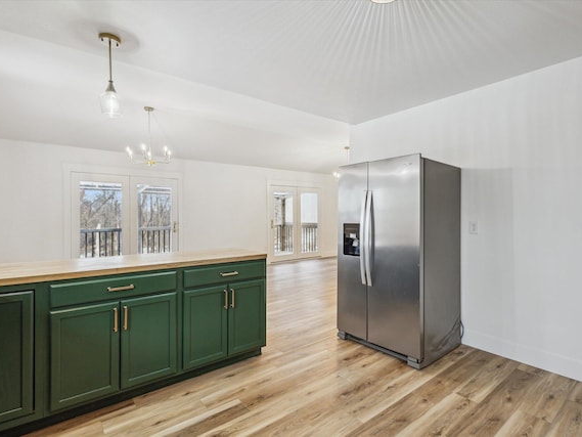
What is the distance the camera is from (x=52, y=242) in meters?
5.07

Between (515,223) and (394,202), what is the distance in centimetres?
111

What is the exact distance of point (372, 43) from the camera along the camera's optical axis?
2257mm

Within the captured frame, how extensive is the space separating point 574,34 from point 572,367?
2482mm

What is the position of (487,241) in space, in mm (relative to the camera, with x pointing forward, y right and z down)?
(2909, 1868, 213)

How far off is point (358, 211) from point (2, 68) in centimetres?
378

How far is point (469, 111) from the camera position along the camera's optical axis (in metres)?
3.03

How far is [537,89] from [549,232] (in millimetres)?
1222

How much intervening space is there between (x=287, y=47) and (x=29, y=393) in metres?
2.76

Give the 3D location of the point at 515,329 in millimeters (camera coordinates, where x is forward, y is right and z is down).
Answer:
(2740, 2010, 990)

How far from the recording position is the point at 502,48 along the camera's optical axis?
227cm

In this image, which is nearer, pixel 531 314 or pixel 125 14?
pixel 125 14

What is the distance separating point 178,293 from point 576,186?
320 cm

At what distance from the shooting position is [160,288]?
2254 millimetres

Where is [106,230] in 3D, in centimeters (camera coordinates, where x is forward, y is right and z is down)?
(556, -325, 22)

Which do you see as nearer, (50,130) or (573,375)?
(573,375)

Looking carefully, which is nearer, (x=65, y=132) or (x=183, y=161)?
(x=65, y=132)

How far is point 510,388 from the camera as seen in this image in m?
2.28

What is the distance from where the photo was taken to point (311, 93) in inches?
125

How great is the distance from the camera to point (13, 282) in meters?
1.75

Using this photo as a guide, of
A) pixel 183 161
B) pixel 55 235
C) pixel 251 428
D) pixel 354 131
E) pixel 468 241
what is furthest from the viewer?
pixel 183 161

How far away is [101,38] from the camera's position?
220cm

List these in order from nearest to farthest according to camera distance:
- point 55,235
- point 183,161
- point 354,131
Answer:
point 354,131
point 55,235
point 183,161
